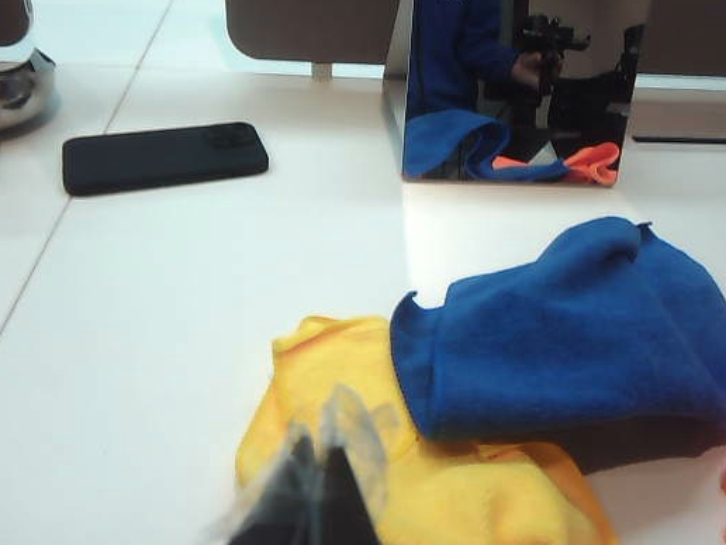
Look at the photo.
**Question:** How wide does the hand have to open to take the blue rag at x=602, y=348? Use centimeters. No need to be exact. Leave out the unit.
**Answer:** 11

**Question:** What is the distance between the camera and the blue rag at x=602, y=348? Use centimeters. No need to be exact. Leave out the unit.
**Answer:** 32

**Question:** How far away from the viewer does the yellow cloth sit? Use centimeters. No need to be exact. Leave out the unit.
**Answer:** 27

